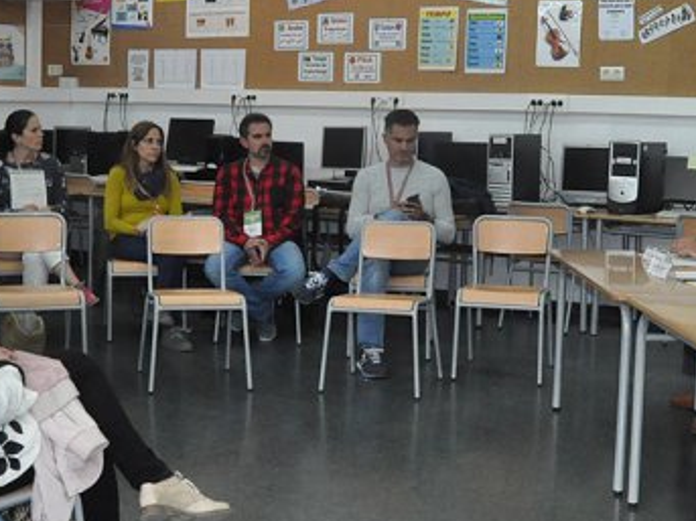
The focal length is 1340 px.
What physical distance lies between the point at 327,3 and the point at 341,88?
2.01 feet

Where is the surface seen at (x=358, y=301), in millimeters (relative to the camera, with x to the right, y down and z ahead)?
(45, 188, 6150)

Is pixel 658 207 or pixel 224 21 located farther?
pixel 224 21

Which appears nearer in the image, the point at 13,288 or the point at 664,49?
the point at 13,288

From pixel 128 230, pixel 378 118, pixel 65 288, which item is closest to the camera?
pixel 65 288

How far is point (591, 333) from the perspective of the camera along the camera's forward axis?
7867 millimetres

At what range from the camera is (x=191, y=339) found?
7190mm

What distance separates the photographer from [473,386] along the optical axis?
20.7 feet

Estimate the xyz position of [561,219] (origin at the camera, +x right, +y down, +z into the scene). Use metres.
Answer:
(1.18, -0.22, 7.44)

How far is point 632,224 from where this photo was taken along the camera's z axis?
7804 millimetres

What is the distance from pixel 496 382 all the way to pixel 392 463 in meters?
1.67

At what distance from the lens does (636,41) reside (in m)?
8.39

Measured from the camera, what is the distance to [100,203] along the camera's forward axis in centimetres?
889

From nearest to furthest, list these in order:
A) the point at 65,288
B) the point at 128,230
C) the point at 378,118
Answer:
1. the point at 65,288
2. the point at 128,230
3. the point at 378,118

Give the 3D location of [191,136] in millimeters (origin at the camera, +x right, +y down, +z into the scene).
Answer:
(-1154, -911, 9853)

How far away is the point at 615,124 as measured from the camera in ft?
28.0

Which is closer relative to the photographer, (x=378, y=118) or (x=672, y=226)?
(x=672, y=226)

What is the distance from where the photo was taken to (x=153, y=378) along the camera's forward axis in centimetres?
588

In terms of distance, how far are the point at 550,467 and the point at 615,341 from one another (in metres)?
2.95

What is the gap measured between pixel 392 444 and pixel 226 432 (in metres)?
0.65

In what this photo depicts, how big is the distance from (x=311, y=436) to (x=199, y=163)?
4876 millimetres

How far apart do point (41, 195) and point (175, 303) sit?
5.10ft

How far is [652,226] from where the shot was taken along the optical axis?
771 centimetres
